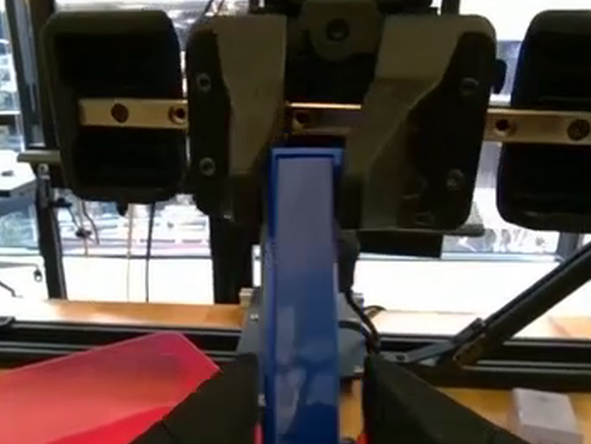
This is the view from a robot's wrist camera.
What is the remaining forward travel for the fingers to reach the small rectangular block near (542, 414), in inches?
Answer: roughly 10.8 inches
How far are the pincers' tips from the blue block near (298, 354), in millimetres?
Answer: roughly 14 millimetres
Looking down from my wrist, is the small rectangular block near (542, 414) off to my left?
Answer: no
